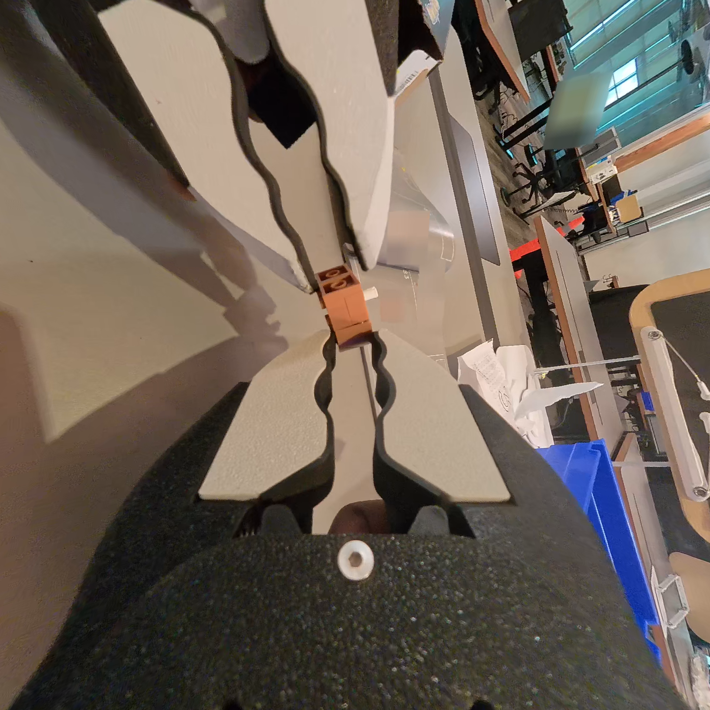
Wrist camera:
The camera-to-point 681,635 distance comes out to 4.8 ft.
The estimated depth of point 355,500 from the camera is 0.7 ft.
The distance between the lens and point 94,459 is 0.4 ft.
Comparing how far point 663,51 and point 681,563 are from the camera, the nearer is point 681,563.
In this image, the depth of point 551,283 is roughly 4.7 ft.
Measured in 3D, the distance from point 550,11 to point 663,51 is 14.1 ft.
